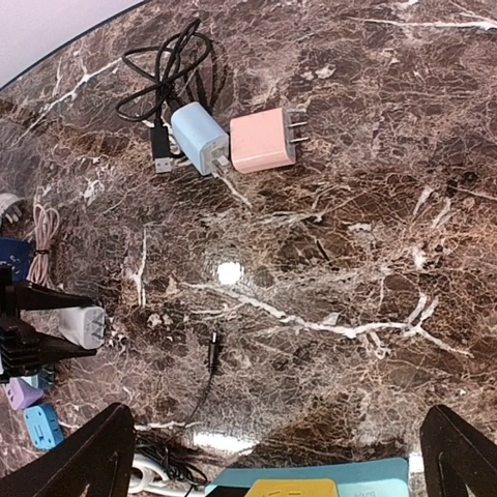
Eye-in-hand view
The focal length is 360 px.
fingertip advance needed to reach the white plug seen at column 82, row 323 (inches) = 6.9
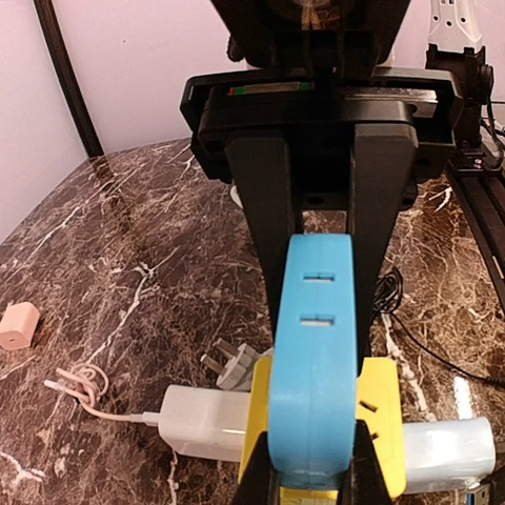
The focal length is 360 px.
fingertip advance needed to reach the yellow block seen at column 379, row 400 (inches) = 1.2
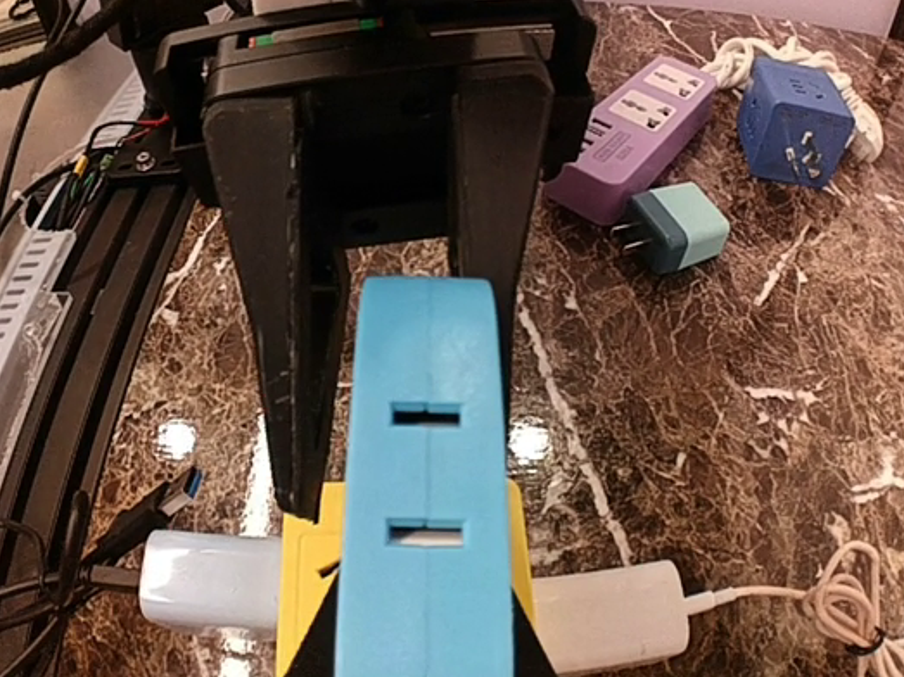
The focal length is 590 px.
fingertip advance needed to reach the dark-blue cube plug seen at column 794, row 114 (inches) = 9.8
